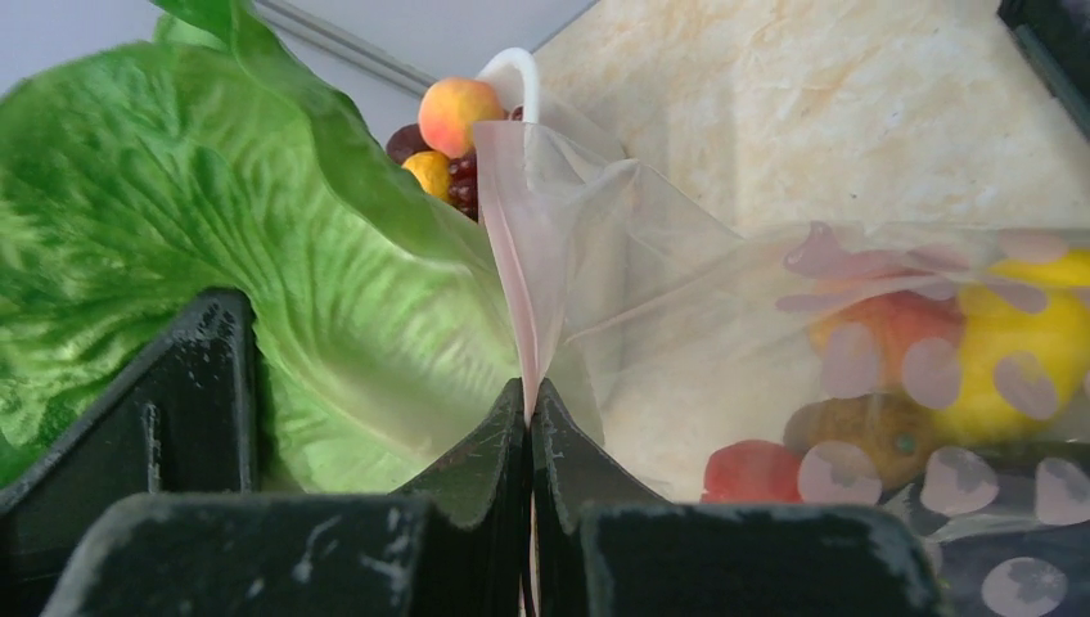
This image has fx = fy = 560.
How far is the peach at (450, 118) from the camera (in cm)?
52.6
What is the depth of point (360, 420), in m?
0.146
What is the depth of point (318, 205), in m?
0.145
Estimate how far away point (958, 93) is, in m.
0.330
